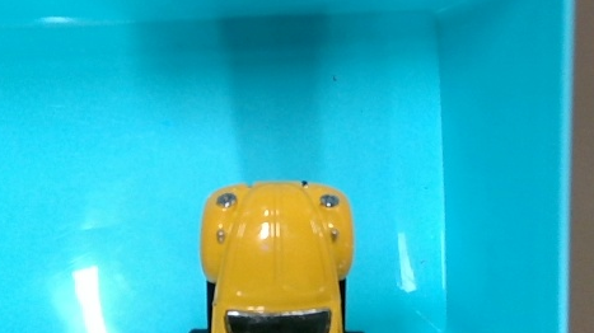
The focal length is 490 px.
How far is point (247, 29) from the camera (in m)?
0.271
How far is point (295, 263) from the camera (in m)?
0.135
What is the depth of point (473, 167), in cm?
29.7
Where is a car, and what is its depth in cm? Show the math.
Pixel: (274, 332)
Endpoints: (210, 332), (342, 332)
Size in the image = 342 - 210 = 132 px
Actual size ~ 3.7 cm
Depth = focal length * actual size / size in the image = 490 * 3.7 / 132 = 13.7 cm
